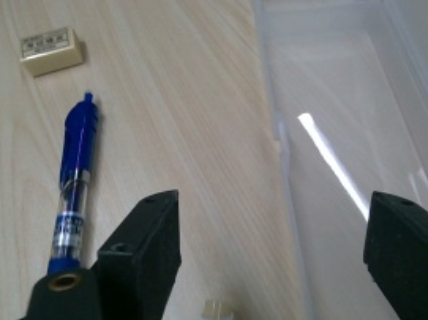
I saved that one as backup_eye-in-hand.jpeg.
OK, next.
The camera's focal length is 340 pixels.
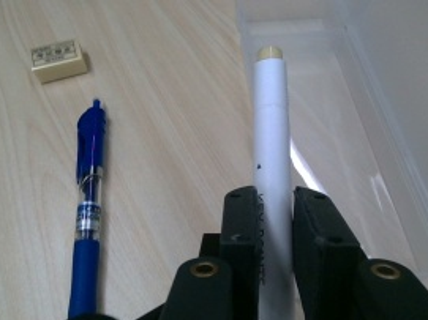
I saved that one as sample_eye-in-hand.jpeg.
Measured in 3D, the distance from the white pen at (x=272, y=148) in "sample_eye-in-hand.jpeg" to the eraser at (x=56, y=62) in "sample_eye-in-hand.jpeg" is 18.9 cm.
